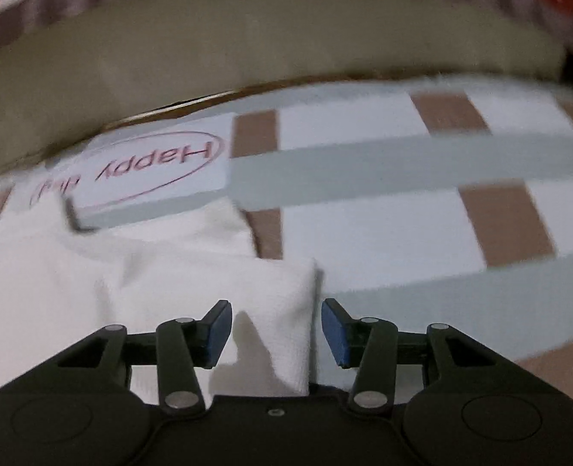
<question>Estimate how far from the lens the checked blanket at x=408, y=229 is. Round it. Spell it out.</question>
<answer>Eight inches</answer>
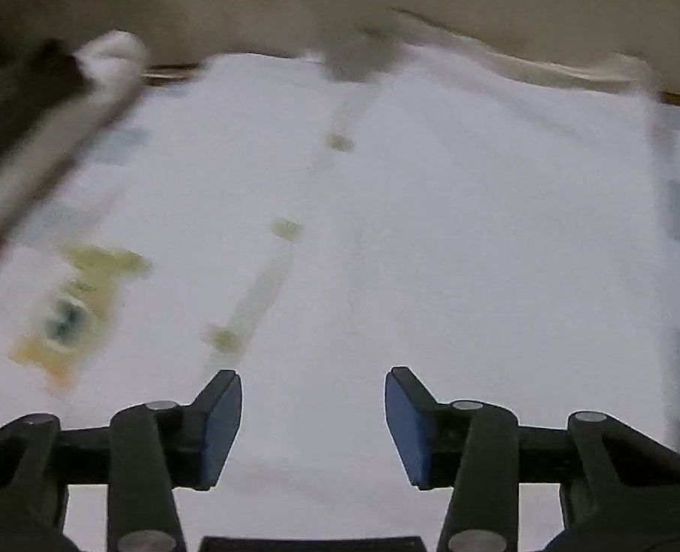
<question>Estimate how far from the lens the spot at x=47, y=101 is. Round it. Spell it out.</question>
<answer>Twenty-three inches</answer>
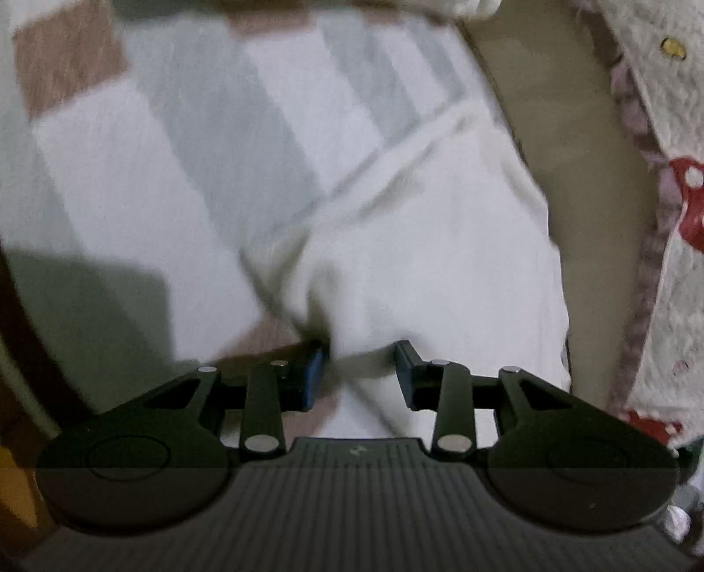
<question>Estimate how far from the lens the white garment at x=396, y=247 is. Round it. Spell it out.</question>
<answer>Seven inches</answer>
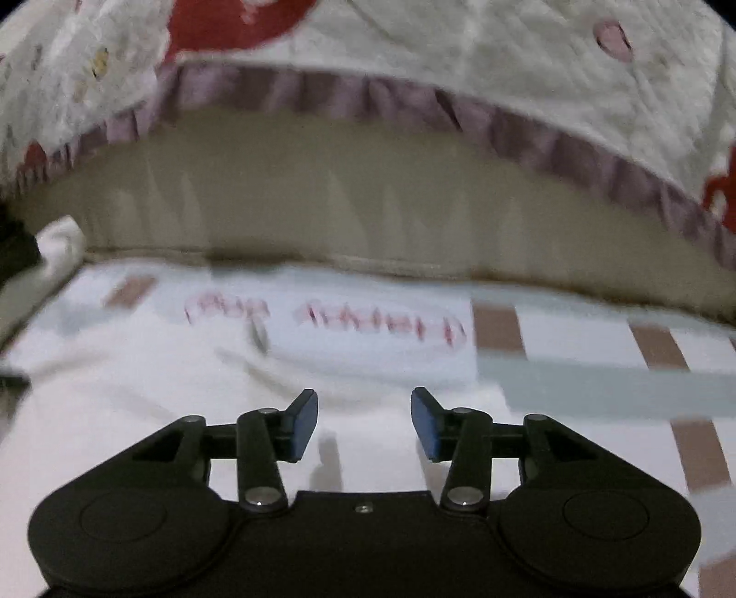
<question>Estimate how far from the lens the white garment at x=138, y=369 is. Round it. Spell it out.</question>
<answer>Nine inches</answer>
